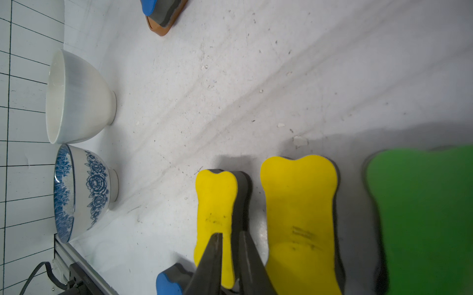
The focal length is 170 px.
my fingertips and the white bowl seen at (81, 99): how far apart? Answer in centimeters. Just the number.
24.0
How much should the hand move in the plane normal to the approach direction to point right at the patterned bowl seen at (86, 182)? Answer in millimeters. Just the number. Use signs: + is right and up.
[-171, -34]
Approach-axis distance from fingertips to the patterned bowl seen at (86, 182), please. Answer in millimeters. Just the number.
93
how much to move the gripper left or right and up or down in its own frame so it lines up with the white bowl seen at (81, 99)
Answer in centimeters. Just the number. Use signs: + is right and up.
[-18.6, 4.6]
